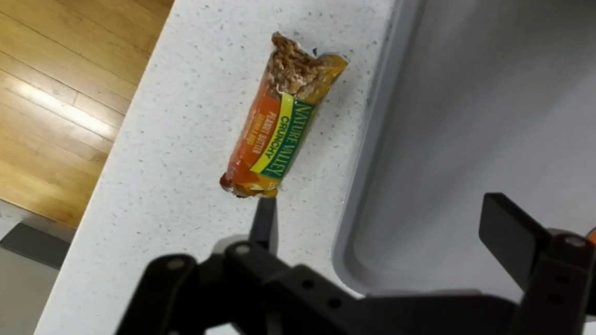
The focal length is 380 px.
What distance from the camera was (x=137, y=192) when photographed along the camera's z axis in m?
0.32

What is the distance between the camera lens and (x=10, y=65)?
3.944 ft

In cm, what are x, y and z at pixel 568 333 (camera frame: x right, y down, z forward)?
(5.1, 3.2, 7.0)

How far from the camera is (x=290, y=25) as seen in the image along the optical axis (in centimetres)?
24.5

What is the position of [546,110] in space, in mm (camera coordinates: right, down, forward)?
(177, -41, 265)

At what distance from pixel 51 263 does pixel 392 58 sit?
1645 mm

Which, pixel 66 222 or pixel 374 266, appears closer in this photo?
pixel 374 266

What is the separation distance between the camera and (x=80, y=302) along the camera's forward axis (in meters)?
0.40

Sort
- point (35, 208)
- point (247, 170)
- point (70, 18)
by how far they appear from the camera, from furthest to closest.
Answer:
point (35, 208) > point (70, 18) > point (247, 170)

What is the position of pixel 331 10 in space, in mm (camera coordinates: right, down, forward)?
(21, -99, 239)

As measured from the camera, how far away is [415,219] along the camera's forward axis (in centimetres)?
32.3

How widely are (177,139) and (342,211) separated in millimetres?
147

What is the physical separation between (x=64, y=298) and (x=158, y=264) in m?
0.38

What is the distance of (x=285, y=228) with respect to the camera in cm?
33.8

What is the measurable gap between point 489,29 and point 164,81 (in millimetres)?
219

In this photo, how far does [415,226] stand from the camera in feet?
1.07

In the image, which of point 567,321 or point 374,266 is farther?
point 374,266

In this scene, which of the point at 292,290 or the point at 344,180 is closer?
the point at 292,290

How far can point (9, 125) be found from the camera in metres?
1.31

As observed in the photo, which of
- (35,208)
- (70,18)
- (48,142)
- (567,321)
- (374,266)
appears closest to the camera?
(567,321)

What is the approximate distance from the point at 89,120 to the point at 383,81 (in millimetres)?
1299

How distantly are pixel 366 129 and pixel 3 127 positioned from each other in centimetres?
149.2

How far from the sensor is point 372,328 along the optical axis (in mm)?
74
